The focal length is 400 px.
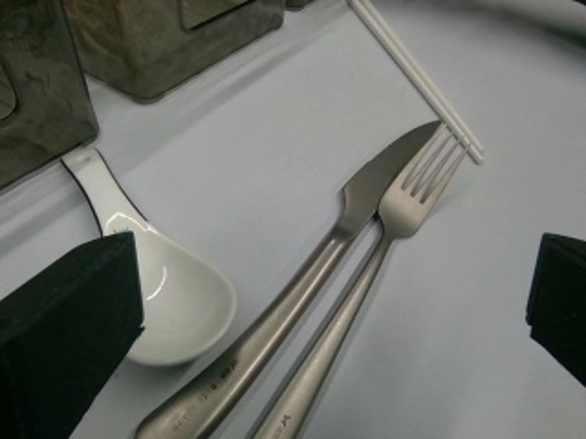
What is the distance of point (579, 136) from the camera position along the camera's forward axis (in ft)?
0.854

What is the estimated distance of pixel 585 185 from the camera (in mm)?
228

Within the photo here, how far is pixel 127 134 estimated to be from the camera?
217mm

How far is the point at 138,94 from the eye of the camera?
23.0 cm

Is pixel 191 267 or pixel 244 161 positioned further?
pixel 244 161

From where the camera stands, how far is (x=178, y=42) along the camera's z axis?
0.230 metres

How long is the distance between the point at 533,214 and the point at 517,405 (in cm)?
10.6

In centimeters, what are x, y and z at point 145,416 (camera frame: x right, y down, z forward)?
(-4.8, 6.5, 13.0)

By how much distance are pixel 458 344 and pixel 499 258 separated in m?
0.054

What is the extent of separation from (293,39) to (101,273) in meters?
0.280

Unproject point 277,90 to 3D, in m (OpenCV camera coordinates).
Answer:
(-0.010, -0.084, 0.257)

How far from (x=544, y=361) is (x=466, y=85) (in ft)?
0.671

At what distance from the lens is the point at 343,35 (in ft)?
1.038

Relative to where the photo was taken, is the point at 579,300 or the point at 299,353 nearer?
the point at 579,300

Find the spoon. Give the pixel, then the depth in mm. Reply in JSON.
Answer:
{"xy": [171, 297], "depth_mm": 158}

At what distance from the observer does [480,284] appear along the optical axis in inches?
6.99

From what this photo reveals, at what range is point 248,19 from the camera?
27.2 centimetres

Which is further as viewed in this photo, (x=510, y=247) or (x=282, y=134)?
(x=282, y=134)
